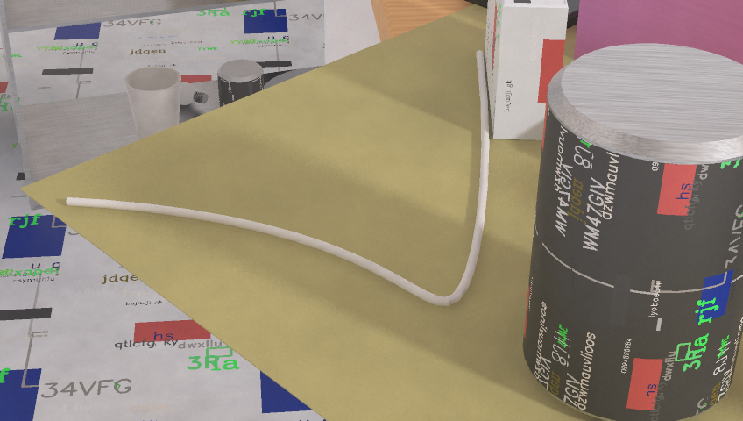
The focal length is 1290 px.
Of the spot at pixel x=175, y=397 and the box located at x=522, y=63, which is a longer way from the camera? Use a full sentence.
Measured from the camera, the farther of the spot at pixel x=175, y=397 and the box located at x=522, y=63 is the spot at pixel x=175, y=397.
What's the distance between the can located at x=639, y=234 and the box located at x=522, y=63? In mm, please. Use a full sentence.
The segment joining the can located at x=639, y=234 and the box located at x=522, y=63 has a length of 198 mm.
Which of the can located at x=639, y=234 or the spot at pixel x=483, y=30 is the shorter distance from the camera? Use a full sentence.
Looking at the can located at x=639, y=234 and the spot at pixel x=483, y=30, what sits nearer the lens is the can located at x=639, y=234.
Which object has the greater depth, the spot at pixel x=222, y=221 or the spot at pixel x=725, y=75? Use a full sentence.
Seen from the camera, of the spot at pixel x=222, y=221 and the spot at pixel x=725, y=75 the further one is the spot at pixel x=222, y=221.
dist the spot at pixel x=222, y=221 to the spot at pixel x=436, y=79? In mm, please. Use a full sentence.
In the real scene, the spot at pixel x=222, y=221 and the spot at pixel x=436, y=79 are separated by 163 mm, point to point.
